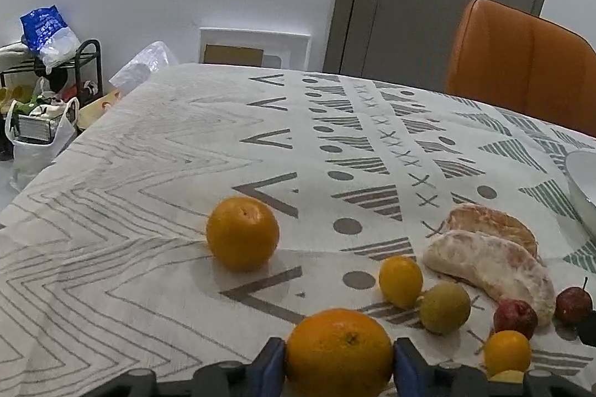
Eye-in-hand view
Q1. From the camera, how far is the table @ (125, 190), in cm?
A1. 25 cm

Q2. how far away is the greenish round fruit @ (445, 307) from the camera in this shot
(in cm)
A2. 20 cm

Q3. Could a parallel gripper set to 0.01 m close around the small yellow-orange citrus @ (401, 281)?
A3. no

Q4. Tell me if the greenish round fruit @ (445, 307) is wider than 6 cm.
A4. no

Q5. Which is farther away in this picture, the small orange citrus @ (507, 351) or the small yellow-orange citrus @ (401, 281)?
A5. the small yellow-orange citrus

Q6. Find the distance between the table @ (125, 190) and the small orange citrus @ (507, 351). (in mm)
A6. 251 mm

